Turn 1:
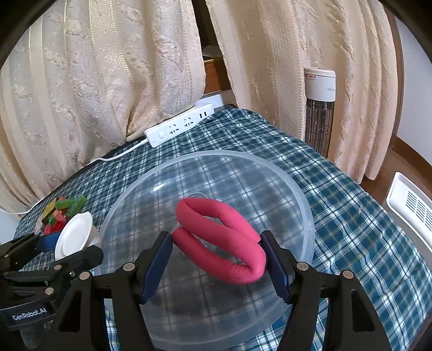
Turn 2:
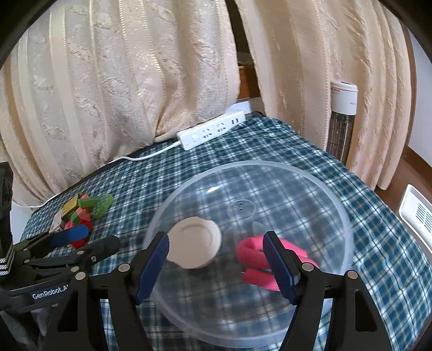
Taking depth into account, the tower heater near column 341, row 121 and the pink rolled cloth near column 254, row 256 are 53.5 centimetres apart.
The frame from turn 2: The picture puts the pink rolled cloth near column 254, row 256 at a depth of 13.9 centimetres.
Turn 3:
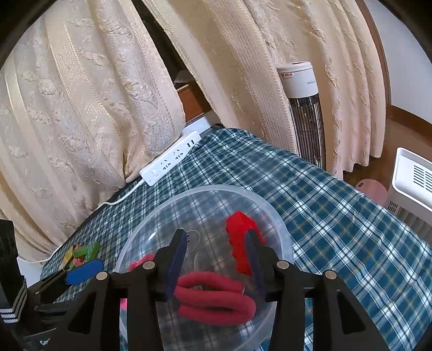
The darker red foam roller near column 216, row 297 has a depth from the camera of 12.0 centimetres.
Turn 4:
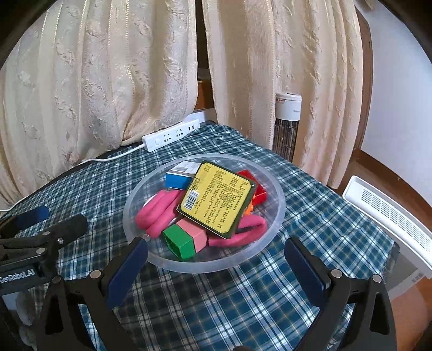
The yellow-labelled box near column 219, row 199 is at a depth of 17.0 centimetres.
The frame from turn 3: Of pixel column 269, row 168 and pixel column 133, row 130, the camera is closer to pixel column 269, row 168.
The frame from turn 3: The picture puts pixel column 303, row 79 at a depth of 33.5 centimetres.
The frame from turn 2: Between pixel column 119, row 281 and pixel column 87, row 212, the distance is 32.6 centimetres.
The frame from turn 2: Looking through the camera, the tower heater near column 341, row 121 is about 39.6 centimetres away.
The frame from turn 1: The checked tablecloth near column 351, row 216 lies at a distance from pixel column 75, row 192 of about 57.7 centimetres.
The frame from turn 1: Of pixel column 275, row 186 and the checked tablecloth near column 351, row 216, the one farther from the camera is pixel column 275, row 186.
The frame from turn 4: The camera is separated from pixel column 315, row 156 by 95.8 centimetres.
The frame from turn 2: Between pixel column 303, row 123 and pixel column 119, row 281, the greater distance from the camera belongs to pixel column 303, row 123.
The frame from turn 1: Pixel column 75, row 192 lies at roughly 33.9 centimetres from the camera.
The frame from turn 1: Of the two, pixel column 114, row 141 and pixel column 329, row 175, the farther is pixel column 114, row 141.
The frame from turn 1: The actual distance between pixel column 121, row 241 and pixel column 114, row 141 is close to 34.1 centimetres.
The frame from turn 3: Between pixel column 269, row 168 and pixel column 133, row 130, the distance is 39.9 centimetres.
